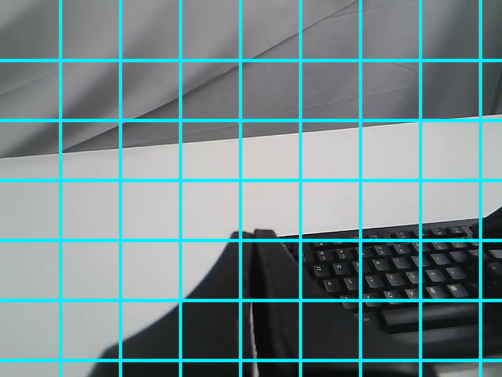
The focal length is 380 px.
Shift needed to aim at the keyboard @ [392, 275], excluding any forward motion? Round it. right: 5 inches; down: 5 inches
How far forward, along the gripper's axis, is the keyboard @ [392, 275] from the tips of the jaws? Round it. 7 inches
